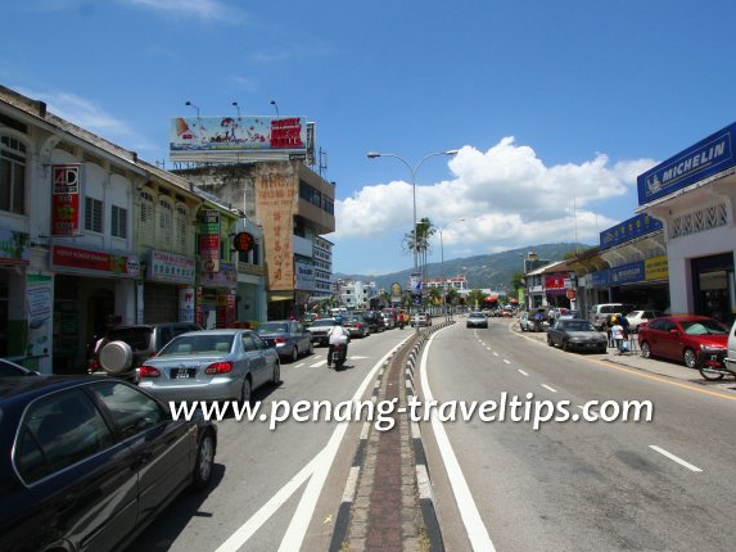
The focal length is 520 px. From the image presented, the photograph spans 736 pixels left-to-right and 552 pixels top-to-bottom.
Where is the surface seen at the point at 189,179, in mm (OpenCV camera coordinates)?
(-17425, -9532, 52728)

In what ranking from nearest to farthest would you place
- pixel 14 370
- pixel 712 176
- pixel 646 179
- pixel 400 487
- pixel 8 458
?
pixel 8 458 → pixel 400 487 → pixel 14 370 → pixel 712 176 → pixel 646 179

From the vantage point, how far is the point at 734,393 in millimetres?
11405

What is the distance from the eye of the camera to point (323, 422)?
924 cm

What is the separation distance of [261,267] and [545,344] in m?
22.0

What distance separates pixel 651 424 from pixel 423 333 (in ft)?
95.4

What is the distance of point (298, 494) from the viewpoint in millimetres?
5717

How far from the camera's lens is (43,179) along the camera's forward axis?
16.5 m

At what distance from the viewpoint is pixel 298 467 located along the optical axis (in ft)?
21.9

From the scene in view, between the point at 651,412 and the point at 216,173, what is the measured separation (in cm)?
4953

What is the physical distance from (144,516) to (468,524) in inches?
110

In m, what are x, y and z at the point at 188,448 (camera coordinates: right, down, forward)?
(-1.84, 1.78, 5.54)

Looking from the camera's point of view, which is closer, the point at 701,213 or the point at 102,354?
the point at 102,354

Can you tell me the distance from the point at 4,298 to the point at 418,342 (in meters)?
17.7

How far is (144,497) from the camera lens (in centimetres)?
447

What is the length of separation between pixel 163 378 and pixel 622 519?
308 inches

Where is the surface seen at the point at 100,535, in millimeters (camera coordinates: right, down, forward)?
(-1832, 1796, 3755)

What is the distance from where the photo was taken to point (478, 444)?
7.56 meters

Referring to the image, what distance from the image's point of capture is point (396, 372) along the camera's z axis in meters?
15.1

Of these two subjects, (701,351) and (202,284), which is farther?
(202,284)

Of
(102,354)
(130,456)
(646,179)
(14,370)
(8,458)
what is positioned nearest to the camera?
(8,458)

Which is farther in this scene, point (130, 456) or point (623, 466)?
point (623, 466)

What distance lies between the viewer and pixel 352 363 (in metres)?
19.2
